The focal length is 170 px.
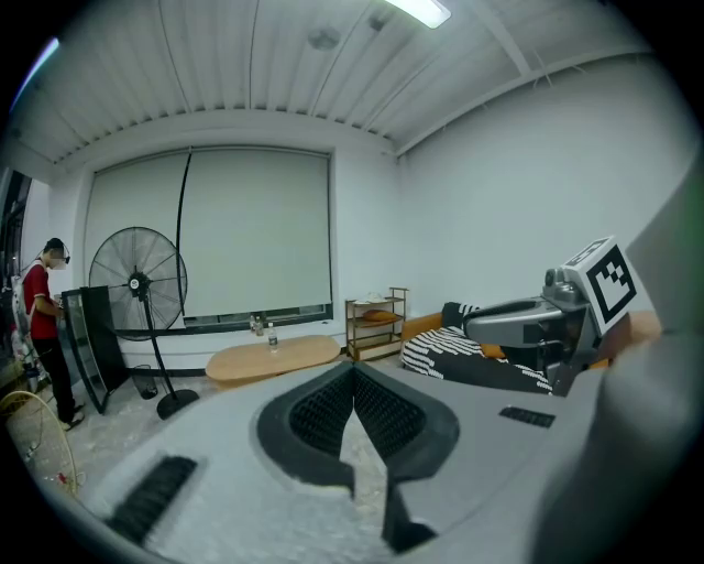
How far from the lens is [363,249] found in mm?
2013

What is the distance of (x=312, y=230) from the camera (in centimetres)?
193.7

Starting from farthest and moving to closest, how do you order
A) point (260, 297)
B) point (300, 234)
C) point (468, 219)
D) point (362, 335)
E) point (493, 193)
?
point (362, 335) → point (300, 234) → point (260, 297) → point (468, 219) → point (493, 193)

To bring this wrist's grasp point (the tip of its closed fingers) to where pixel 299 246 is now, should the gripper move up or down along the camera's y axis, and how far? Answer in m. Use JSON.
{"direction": "up", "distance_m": 0.475}

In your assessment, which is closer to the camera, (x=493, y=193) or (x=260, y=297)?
(x=493, y=193)

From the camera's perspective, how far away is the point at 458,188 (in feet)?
4.994

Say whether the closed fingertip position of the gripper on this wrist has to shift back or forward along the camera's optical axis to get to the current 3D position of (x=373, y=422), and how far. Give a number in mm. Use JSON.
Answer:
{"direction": "back", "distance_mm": 32}

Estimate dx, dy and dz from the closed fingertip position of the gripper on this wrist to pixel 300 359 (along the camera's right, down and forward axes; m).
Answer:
(-0.381, 0.498, 0.977)

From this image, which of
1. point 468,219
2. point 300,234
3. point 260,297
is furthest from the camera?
point 300,234

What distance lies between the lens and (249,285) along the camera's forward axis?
5.461 ft

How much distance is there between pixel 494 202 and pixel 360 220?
57.84 inches

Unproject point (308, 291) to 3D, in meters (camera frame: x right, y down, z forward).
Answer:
(-0.545, 0.115, 1.973)

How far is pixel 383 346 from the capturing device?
6.048 feet

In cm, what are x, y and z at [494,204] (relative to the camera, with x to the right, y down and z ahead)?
(134.7, -74.2, 122.2)

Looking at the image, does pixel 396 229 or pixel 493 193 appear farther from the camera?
pixel 396 229

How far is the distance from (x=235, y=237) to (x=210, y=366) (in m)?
1.301

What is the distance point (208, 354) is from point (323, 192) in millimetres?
2297

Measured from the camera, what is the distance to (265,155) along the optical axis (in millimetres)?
1584

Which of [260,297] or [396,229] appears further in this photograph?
[396,229]

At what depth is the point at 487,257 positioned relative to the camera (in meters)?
1.360

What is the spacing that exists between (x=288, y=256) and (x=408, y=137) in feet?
7.383

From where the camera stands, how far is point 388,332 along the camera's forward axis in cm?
223.7

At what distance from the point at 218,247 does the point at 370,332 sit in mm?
2057

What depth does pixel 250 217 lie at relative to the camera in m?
1.605

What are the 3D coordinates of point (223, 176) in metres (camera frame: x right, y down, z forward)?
(-1.461, -1.187, 1.407)

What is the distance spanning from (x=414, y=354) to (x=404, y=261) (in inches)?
52.16

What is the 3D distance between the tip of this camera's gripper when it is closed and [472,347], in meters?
1.573
